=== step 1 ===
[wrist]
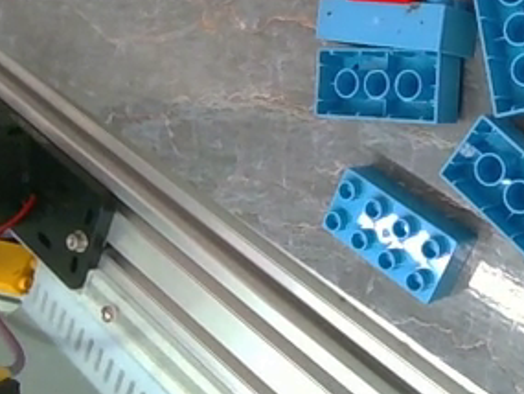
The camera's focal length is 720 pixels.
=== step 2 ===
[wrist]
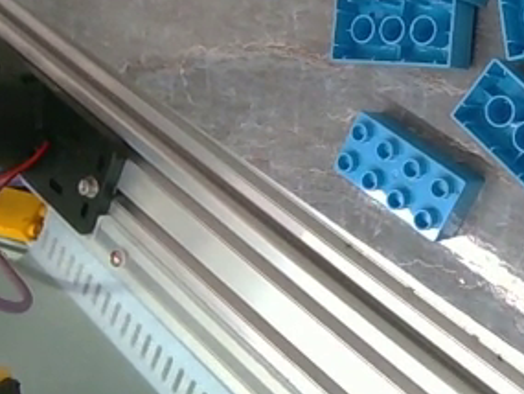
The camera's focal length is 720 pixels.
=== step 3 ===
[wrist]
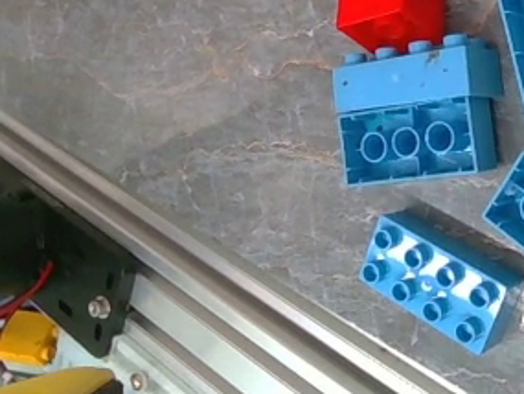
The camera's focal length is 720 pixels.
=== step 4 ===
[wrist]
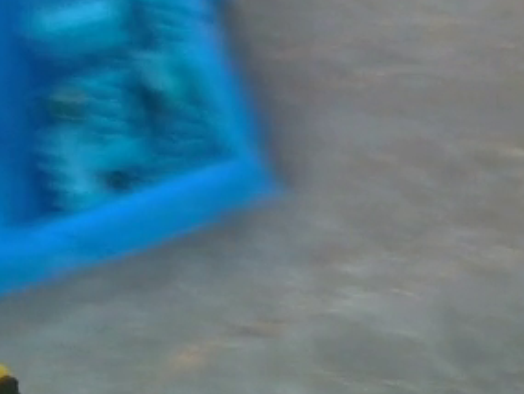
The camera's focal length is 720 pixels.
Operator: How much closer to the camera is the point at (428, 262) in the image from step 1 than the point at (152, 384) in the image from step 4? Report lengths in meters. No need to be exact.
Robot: 0.11 m
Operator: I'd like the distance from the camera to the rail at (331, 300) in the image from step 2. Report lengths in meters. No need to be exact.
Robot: approx. 0.38 m
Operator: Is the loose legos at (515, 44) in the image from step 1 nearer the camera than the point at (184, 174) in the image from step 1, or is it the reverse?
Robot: the loose legos at (515, 44) in the image from step 1
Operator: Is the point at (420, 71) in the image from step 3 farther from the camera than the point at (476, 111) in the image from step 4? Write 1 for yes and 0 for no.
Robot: 0
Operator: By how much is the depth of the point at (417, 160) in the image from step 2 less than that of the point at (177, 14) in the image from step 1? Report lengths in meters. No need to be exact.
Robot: 0.11 m
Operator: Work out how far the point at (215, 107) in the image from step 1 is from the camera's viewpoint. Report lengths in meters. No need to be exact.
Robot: approx. 0.40 m
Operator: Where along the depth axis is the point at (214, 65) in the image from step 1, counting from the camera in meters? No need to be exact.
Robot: approx. 0.40 m
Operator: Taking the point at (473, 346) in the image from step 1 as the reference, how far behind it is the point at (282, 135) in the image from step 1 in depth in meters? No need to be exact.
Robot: approx. 0.07 m
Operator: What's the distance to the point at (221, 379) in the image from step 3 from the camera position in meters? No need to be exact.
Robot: approx. 0.41 m
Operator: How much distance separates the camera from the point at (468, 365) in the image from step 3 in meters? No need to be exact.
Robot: approx. 0.30 m
